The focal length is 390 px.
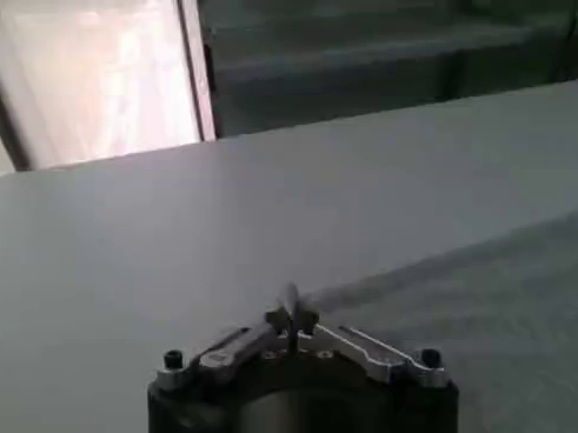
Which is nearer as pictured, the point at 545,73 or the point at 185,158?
the point at 185,158

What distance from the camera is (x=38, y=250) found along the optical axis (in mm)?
283

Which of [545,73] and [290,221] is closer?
[290,221]

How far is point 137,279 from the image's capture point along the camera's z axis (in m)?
0.255

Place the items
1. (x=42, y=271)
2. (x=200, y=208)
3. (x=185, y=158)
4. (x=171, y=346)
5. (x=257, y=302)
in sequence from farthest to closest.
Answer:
1. (x=185, y=158)
2. (x=200, y=208)
3. (x=42, y=271)
4. (x=257, y=302)
5. (x=171, y=346)

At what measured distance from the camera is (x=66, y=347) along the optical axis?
0.212m

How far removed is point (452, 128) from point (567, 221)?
17.3 centimetres

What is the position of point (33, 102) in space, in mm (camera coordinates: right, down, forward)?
(-915, -407, 1332)

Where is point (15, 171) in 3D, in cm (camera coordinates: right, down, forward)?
(-105.8, -17.6, 143.4)

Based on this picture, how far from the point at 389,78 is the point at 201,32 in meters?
0.867

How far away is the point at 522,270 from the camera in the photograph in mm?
254

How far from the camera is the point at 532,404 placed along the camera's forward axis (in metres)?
0.183

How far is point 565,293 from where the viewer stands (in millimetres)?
237

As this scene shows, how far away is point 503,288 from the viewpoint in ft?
0.793

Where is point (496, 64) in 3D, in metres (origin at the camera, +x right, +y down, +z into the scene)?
(0.692, -0.511, 1.343)

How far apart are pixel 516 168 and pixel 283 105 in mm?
1084

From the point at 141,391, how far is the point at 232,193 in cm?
18.6

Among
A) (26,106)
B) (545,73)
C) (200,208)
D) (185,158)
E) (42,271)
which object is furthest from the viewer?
(26,106)

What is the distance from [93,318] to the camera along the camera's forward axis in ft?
0.750

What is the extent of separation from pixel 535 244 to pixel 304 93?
117.9cm

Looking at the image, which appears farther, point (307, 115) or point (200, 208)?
point (307, 115)

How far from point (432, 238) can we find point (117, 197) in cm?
26.5

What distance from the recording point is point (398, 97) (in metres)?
1.487
